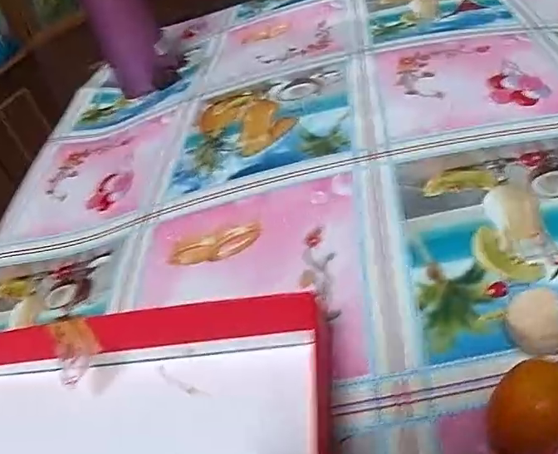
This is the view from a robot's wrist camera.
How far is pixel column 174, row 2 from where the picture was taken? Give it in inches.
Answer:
Depth: 46.4 inches.
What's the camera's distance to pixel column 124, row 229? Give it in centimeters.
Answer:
Maybe 31.6 centimeters.
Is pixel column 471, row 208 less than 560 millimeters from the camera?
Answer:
yes
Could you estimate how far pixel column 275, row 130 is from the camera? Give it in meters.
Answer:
Pixel column 275, row 130 sits about 0.337 meters away.
